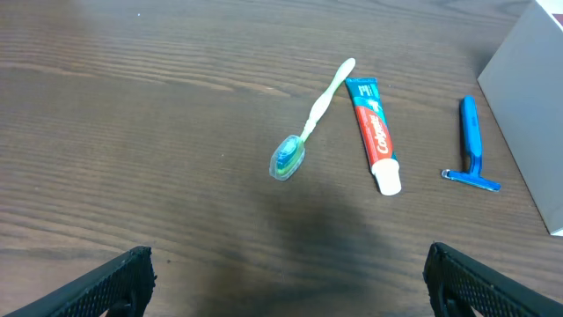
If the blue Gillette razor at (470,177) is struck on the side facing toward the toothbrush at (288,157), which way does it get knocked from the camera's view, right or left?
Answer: right
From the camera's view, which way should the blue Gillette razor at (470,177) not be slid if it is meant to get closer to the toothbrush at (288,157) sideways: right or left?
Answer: right
